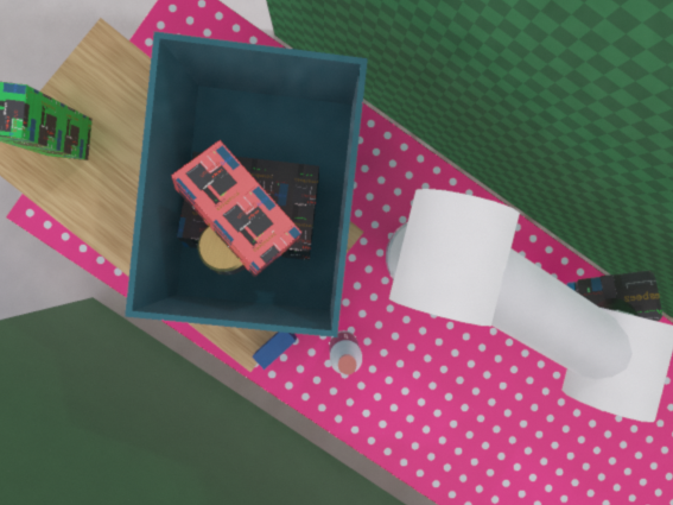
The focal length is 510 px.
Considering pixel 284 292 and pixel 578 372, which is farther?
pixel 284 292

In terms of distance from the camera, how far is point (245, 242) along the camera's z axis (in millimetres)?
734

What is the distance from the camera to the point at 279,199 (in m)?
0.86

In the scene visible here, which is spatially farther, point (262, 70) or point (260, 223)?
point (262, 70)

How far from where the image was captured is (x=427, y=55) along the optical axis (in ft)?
3.55

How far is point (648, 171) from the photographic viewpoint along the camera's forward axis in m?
0.94

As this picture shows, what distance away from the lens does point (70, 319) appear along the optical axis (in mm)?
1406

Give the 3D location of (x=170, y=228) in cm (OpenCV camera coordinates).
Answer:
(-27.7, -4.0, 85.7)

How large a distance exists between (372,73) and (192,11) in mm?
584

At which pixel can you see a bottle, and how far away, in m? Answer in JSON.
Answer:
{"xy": [345, 353], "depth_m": 0.814}

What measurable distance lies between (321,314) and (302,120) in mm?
356

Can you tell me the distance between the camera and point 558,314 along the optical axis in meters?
0.55

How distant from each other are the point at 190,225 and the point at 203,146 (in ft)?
0.57

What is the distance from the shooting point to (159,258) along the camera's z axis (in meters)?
0.82

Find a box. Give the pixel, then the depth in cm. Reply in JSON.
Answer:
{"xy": [236, 208], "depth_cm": 74.0}

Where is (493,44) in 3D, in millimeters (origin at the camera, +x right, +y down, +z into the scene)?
(275, -365, 885)

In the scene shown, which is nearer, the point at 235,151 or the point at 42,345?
the point at 235,151

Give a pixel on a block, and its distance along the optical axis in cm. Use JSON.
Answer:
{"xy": [273, 348], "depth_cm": 90.8}

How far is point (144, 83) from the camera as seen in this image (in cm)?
93.2

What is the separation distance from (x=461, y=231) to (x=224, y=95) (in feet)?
2.02
